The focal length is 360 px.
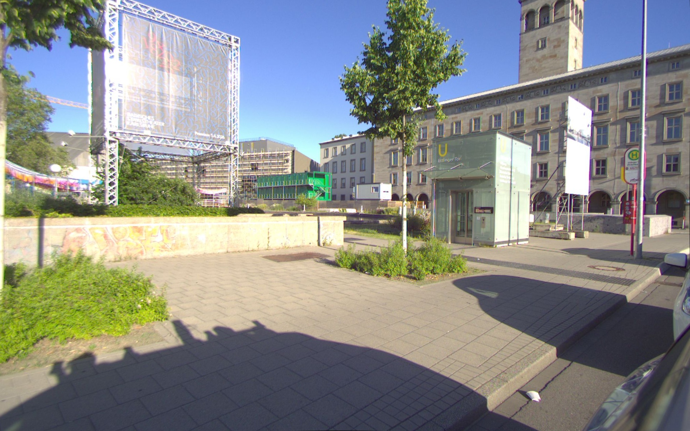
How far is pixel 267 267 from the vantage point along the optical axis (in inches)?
294

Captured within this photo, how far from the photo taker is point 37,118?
58389mm

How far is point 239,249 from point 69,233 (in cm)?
371

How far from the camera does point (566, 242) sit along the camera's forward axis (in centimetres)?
1536

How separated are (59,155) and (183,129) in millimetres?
64142

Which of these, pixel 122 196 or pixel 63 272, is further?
pixel 122 196

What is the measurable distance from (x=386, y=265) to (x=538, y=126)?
2214 inches

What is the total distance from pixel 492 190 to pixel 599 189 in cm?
4557

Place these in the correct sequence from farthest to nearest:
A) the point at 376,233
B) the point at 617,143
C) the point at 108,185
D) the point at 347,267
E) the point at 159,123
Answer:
the point at 617,143, the point at 376,233, the point at 159,123, the point at 108,185, the point at 347,267

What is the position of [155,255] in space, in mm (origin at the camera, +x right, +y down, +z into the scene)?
(-4307, 982, 8305)

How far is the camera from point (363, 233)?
1649 centimetres

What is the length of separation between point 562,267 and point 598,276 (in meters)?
0.88

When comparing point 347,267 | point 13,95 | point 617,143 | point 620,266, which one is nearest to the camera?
point 13,95

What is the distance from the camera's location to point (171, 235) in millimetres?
8522

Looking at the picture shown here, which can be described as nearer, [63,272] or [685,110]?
[63,272]

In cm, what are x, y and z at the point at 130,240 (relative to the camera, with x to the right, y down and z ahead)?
(-468, 63, 794)

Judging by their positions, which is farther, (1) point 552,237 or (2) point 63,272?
(1) point 552,237

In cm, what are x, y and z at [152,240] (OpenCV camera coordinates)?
(-435, 64, 827)

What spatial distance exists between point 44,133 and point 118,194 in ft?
215

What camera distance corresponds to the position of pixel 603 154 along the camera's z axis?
156ft

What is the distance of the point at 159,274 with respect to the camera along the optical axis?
647 cm

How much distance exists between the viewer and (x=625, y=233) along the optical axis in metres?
23.0

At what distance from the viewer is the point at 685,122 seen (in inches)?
1642
